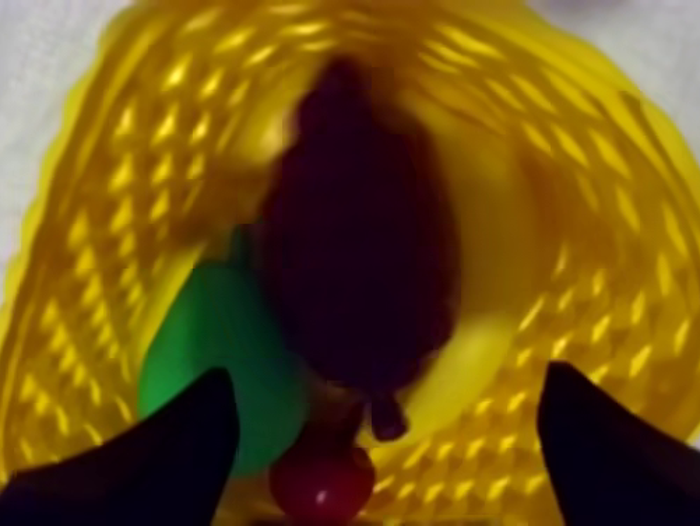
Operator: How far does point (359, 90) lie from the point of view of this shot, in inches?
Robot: Point (359, 90) sits about 6.9 inches away.
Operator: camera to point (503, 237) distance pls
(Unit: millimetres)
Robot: Roughly 194 millimetres from the viewpoint.
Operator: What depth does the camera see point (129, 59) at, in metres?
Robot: Estimated at 0.183 metres.
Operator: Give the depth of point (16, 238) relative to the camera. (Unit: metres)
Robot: Its depth is about 0.210 metres.
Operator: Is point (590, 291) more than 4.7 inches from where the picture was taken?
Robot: yes
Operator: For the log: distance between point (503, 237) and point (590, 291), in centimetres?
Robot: Looks like 3.8 centimetres.
